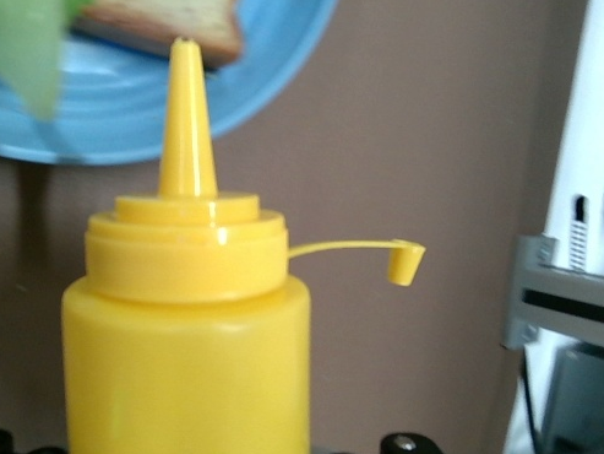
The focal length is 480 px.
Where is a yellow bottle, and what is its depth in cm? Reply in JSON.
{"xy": [186, 315], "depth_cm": 8.1}
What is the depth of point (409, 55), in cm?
24.2
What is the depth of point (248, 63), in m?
0.168
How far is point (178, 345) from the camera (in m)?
0.078
